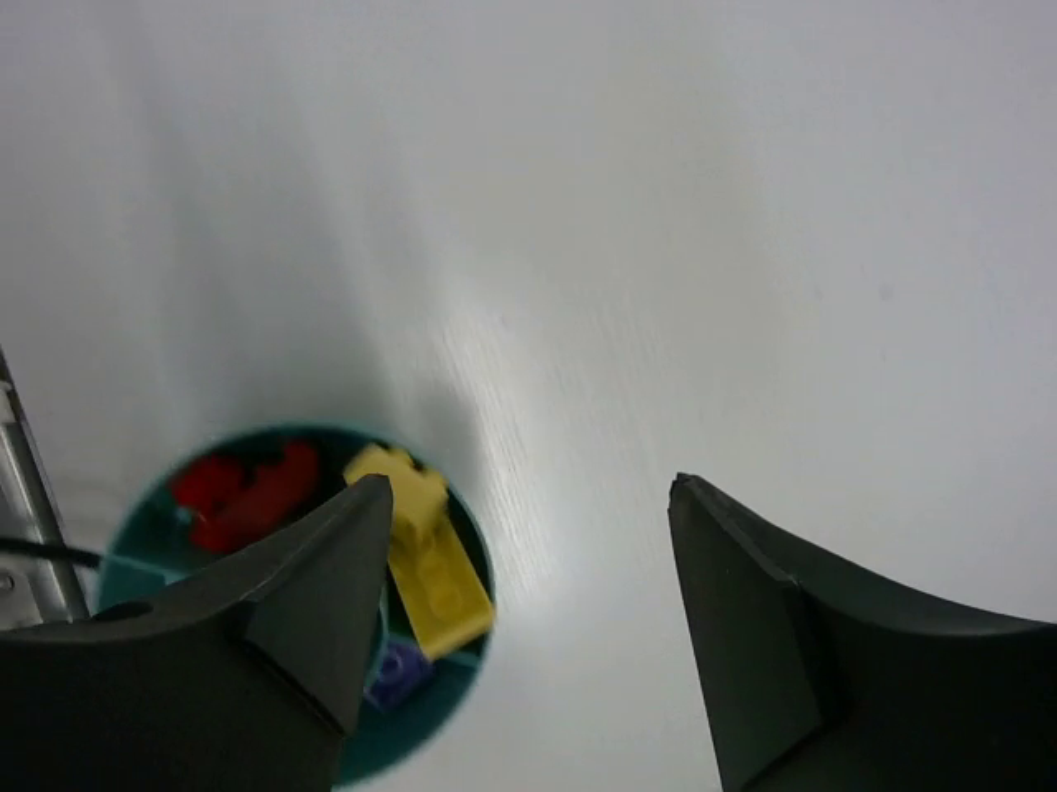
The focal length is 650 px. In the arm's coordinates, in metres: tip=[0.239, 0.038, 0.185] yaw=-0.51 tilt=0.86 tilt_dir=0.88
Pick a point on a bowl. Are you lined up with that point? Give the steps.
Bowl: at (421, 726)
Where the gripper would land, going straight down: (451, 441)
Offset right in the image ≈ -0.020 m
Offset up in the image ≈ -0.114 m
Image right, in the arm's axes = (cos(yaw), sin(yaw)) = (cos(-0.51), sin(-0.51)) = (0.873, -0.488)
Image up, in the arm's axes = (-sin(yaw), cos(yaw)) = (0.488, 0.873)
Move = offset right × image right + offset up × image up = -0.020 × (0.873, -0.488) + (-0.114) × (0.488, 0.873) = (-0.073, -0.090) m
Goal = tip + move = (0.239, 0.038) + (-0.073, -0.090) = (0.166, -0.052) m
Length of the move = √((-0.073)² + (-0.090)²) = 0.116 m
Lined up (within 0.02 m)? 0.116 ≥ 0.02, so no
